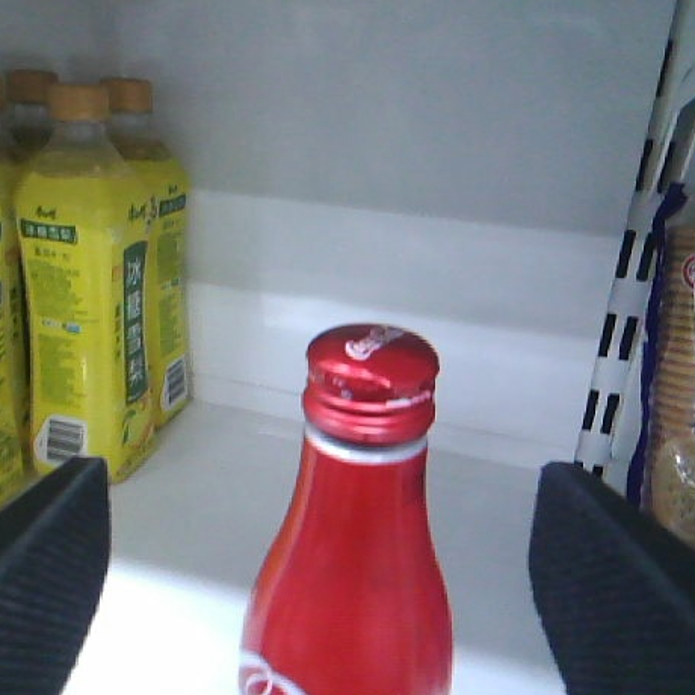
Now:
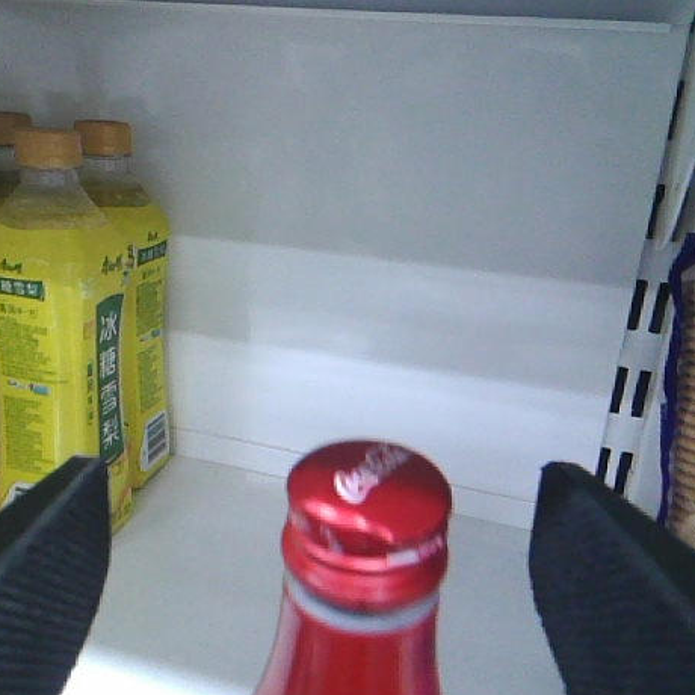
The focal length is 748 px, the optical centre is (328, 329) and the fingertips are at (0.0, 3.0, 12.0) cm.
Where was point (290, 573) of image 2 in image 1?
[309, 422]
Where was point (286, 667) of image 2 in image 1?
[306, 495]
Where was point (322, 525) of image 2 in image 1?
[335, 377]
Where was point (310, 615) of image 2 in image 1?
[325, 452]
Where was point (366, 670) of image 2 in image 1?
[370, 493]
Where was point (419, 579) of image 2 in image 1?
[411, 423]
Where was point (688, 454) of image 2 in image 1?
[666, 387]
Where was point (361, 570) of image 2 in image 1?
[366, 411]
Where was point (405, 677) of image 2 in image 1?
[401, 501]
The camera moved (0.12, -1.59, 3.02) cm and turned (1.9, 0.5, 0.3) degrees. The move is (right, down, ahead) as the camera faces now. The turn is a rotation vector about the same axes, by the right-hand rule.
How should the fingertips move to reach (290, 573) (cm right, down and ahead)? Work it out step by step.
In image 1: (309, 422)
Lens distortion: small
Corrected for the turn = (309, 422) rotated by (-1.9, -0.5, -0.3) degrees = (303, 447)
Disparity in y = 447 − 573 = -126 px
Pixels from centre = 447 − 329 = 118 px
Depth = (focal length × move down − pixels from centre × move ahead) ÷ disparity = (748 × (-1.59) − 118 × 3.02) ÷ (-126) = (-1189.32 − 356.36) ÷ (-126) = -1545.68 ÷ (-126) = 12.3 cm
Right of the camera = (x − centre x) × depth ÷ focal length = (290 − 328) × 12.3 ÷ 748 = -0.6 cm
Down from the camera = (y − centre y) × depth ÷ focal length = (573 − 329) × 12.3 ÷ 748 = 4.0 cm
Offset = (right, down, depth) − fingertips = (-0.6, 4.0, 12.3) − (0.0, 3.0, 12.0) = (-0.6, 1.0, 0.3) cm
Would the fingertips close on that exact spot? maybe
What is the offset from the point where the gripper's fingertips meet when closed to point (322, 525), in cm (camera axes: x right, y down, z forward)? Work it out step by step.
In image 1: (335, 377)
Lens distortion: small
Corrected for the turn = (335, 377) rotated by (-1.9, -0.5, -0.3) degrees = (329, 402)
Disparity in y = 402 − 525 = -123 px
Pixels from centre = 402 − 329 = 73 px
Depth = (focal length × move down − pixels from centre × move ahead) ÷ disparity = (748 × (-1.59) − 73 × 3.02) ÷ (-123) = (-1189.32 − 220.46) ÷ (-123) = -1409.78 ÷ (-123) = 11.5 cm
Right of the camera = (x − centre x) × depth ÷ focal length = (322 − 328) × 11.5 ÷ 748 = -0.1 cm
Down from the camera = (y − centre y) × depth ÷ focal length = (525 − 329) × 11.5 ÷ 748 = 3.0 cm
Offset = (right, down, depth) − fingertips = (-0.1, 3.0, 11.5) − (0.0, 3.0, 12.0) = (-0.1, 0.0, -0.5) cm
Would the fingertips close on that exact spot? yes
